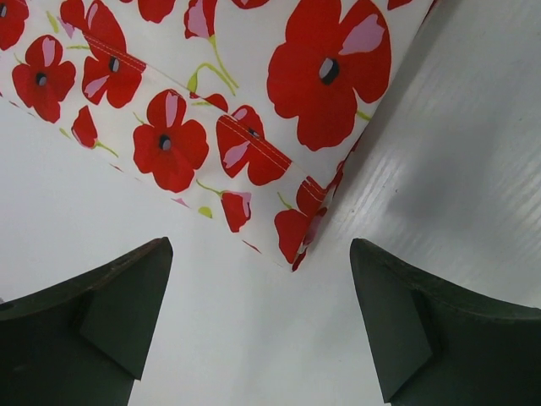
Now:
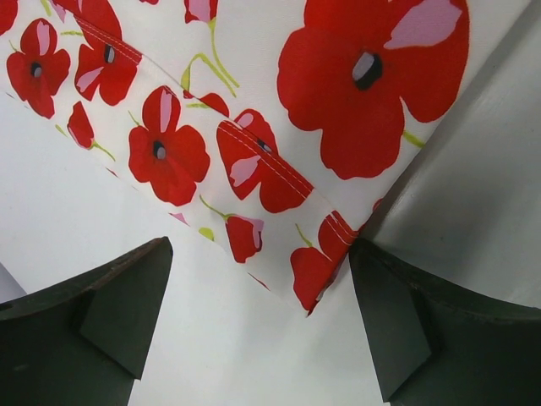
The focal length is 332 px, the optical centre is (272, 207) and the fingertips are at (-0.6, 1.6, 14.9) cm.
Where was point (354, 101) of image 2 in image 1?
[321, 93]
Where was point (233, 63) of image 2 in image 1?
[231, 70]
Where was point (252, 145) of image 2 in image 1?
[244, 133]
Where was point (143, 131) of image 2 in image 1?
[148, 128]
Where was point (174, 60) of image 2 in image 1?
[177, 68]
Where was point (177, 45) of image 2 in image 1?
[179, 56]
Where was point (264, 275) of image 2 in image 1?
[255, 239]
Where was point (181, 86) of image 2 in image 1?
[187, 89]
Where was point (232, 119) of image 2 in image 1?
[229, 114]
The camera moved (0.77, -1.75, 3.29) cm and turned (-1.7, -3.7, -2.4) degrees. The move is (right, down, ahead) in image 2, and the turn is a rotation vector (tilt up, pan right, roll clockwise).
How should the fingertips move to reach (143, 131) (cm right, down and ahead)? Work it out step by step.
Match in image 1: (148, 128)
Lens distortion: small
With the camera's turn undone = (148, 128) rotated by (1.7, 3.7, 2.4) degrees = (175, 115)
Shift in x = 175 - 143 = 32 px
Pixels from centre = 175 - 272 = -97 px
Depth = (focal length * move right - pixels from centre * move ahead) / shift = (332 * 0.77 - (-97) * 3.29) / 32 = (255.64 - (-319.13)) / 32 = 574.77 / 32 = 18.0 cm
Right of the camera = (x - centre x) * depth / focal length = (143 - 272) * 18.0 / 332 = -7.0 cm
Down from the camera = (y - centre y) * depth / focal length = (131 - 207) * 18.0 / 332 = -4.1 cm
From the fingertips = (right, down, depth) - fingertips = (-7.0, -4.1, 18.0) - (-0.6, 1.6, 14.9) = (-6.4, -5.7, 3.1) cm
Would closing now pinch that exact spot? no
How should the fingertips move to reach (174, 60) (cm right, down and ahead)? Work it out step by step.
Match in image 1: (177, 68)
Lens distortion: small
With the camera's turn undone = (177, 68) rotated by (1.7, 3.7, 2.4) degrees = (205, 55)
Shift in x = 205 - 174 = 31 px
Pixels from centre = 205 - 272 = -67 px
Depth = (focal length * move right - pixels from centre * move ahead) / shift = (332 * 0.77 - (-67) * 3.29) / 31 = (255.64 - (-220.43)) / 31 = 476.07 / 31 = 15.4 cm
Right of the camera = (x - centre x) * depth / focal length = (174 - 272) * 15.4 / 332 = -4.5 cm
Down from the camera = (y - centre y) * depth / focal length = (60 - 207) * 15.4 / 332 = -6.8 cm
From the fingertips = (right, down, depth) - fingertips = (-4.5, -6.8, 15.4) - (-0.6, 1.6, 14.9) = (-3.9, -8.4, 0.5) cm
Would closing now pinch that exact spot? no
